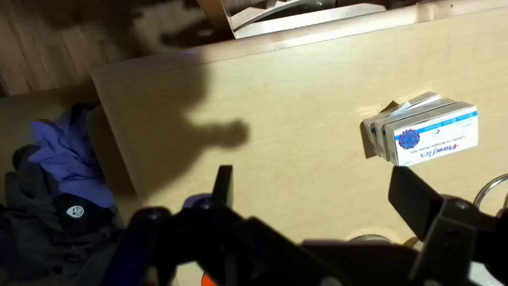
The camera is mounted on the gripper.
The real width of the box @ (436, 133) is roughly 2.8 in.
